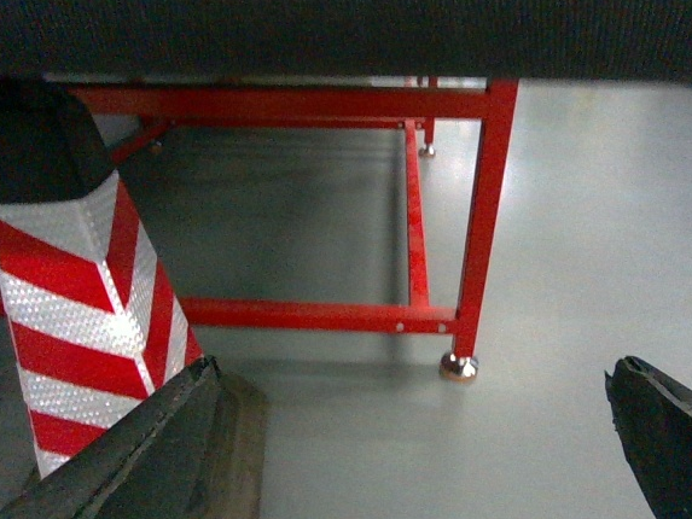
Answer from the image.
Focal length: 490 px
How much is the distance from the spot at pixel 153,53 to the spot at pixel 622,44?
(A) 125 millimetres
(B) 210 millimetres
(A)
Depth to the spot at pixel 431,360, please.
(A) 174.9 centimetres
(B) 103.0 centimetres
(B)
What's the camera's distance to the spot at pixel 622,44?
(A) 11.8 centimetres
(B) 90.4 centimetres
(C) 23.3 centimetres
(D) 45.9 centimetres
(A)
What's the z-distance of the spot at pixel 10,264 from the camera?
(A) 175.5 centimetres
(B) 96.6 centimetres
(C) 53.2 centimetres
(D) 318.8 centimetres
(C)
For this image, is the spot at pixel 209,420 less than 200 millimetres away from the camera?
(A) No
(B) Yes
(B)
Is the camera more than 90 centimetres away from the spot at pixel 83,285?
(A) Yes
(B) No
(B)
